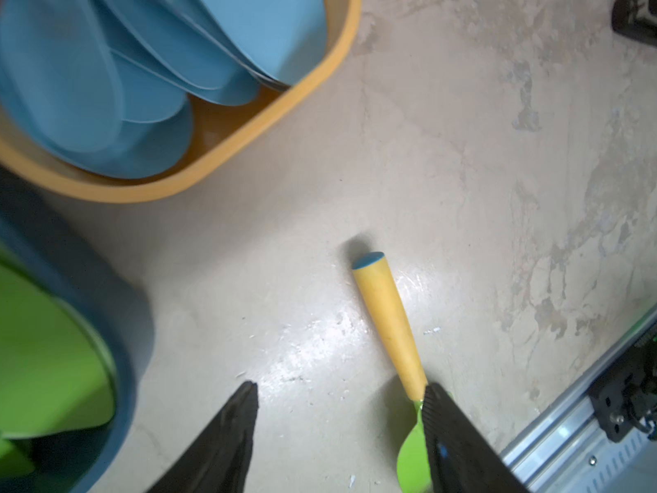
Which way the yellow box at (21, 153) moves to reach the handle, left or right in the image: right.
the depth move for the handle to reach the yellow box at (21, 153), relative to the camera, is closer
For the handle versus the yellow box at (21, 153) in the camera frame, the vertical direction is down.
